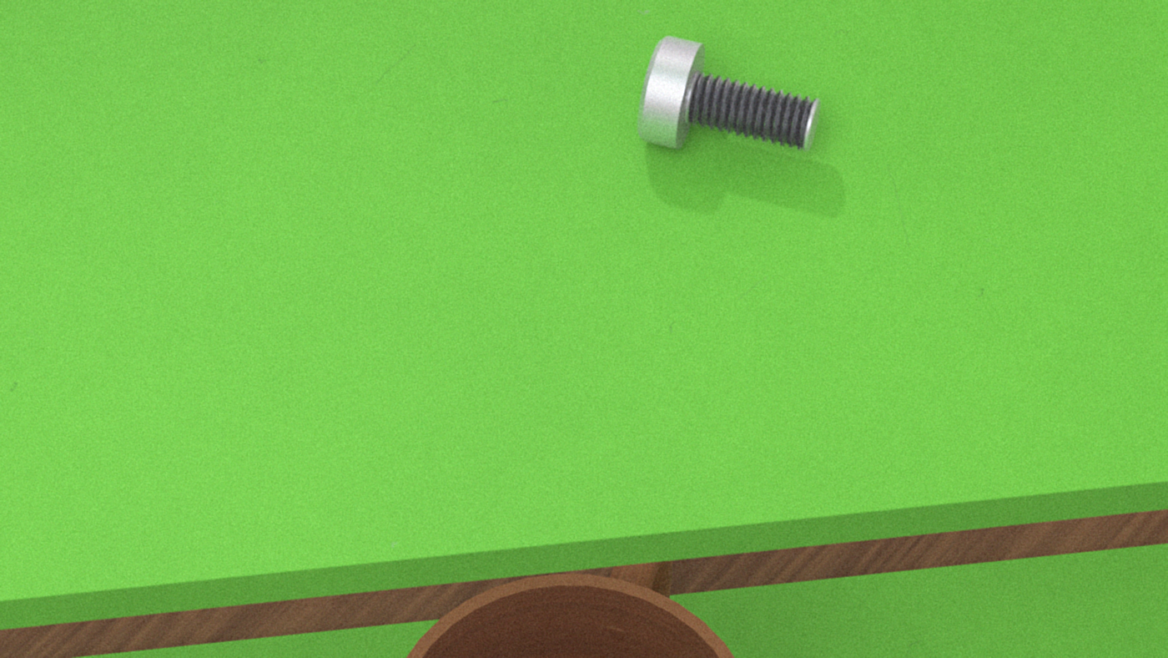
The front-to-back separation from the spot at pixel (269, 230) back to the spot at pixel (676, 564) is 29.5 cm.
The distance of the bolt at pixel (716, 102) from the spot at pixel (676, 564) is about 30.9 cm.
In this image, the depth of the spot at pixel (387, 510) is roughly 57.6 cm.
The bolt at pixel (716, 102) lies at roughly 61.4 cm from the camera.
